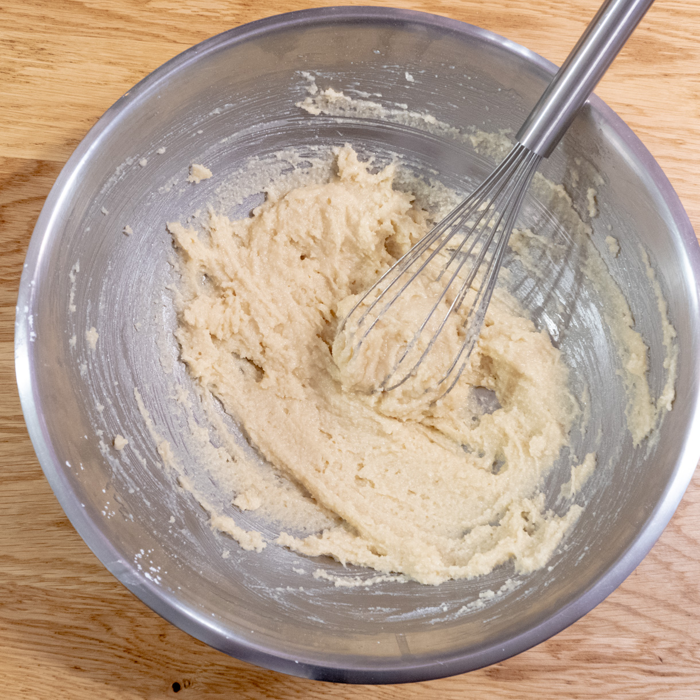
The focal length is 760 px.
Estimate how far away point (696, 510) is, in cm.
29.9
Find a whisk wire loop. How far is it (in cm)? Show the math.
Location: (473, 248)
Edge pixels: (378, 389), (532, 152)
Apparent span = √((532 - 378)² + (389 - 152)²) = 283 px
Actual span ≈ 11.5 cm
Distance = focal length · actual span / apparent span = 760 · 11.5 / 283 = 30.9 cm
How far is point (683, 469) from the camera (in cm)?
25.9
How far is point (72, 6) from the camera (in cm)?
30.2
